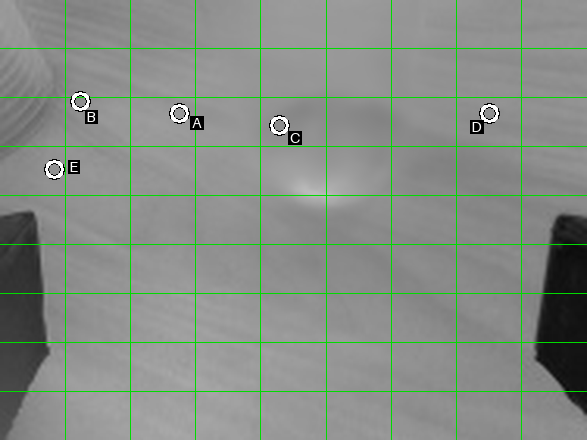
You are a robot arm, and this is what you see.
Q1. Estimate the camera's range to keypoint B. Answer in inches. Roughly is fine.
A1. Maybe 10 in.

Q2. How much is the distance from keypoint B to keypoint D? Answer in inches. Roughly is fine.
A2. Roughly 6 in in a straight line.

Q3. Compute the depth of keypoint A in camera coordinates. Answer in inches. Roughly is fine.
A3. 9 in or so.

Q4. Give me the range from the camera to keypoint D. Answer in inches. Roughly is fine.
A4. I'd say 9 in.

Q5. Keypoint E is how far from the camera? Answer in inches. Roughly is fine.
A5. It's 9 in away.

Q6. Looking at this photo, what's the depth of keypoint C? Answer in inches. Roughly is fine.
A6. 7 in or so.

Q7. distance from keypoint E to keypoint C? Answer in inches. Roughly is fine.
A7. The distance is about 4 in.

